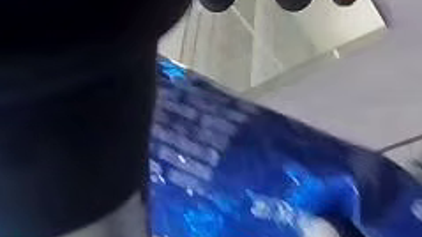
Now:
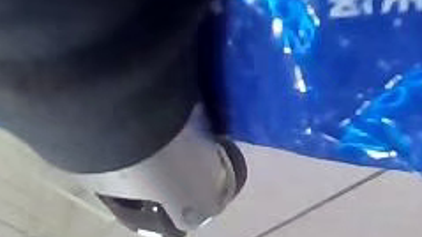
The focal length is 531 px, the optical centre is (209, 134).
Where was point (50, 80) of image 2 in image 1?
moved
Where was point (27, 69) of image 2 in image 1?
moved
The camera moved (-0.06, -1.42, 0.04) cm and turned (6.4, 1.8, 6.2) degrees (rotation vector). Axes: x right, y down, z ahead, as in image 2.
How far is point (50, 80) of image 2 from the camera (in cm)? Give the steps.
Match in image 1: it moved, so can't triangulate
Depth by eye: about 7.1 cm
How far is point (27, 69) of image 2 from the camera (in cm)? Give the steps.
Match in image 1: it moved, so can't triangulate
Depth by eye: about 7.0 cm
